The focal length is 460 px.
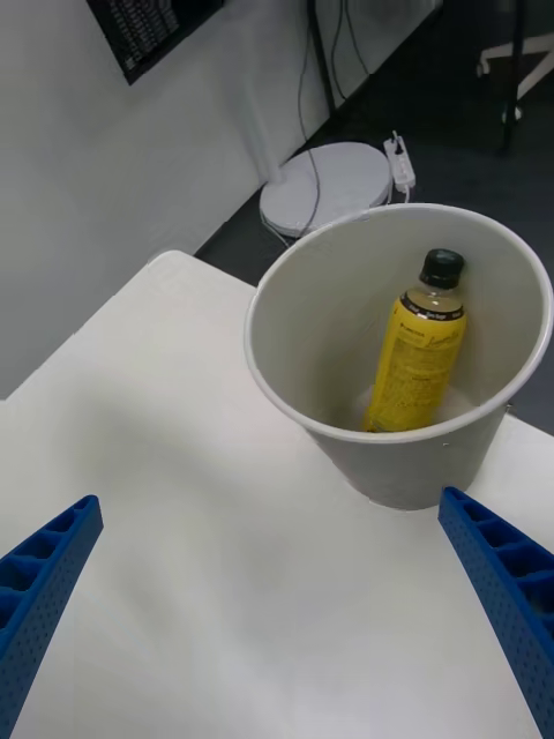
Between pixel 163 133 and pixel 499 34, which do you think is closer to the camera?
pixel 163 133

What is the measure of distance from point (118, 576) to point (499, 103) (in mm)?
2289

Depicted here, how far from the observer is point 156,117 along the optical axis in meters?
1.564

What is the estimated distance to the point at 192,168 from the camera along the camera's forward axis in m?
1.760

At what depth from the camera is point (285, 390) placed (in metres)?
0.377

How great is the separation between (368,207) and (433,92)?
86.7cm

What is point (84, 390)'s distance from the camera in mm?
696

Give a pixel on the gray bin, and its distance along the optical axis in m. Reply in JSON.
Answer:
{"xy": [405, 462], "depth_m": 0.305}

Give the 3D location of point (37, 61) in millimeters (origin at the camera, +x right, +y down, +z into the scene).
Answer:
(-654, -866, 1250)

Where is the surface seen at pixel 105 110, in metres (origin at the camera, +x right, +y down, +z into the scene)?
(-0.531, -0.837, 1.430)

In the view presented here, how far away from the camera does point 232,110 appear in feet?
5.841

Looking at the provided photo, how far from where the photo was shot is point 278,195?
78.36 inches

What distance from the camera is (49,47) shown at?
1257mm

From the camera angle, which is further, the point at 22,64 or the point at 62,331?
the point at 62,331

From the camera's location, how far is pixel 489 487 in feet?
1.458

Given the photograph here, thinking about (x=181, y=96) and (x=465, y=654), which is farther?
(x=181, y=96)

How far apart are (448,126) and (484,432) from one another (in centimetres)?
208.5

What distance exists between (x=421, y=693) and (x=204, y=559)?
0.241 metres
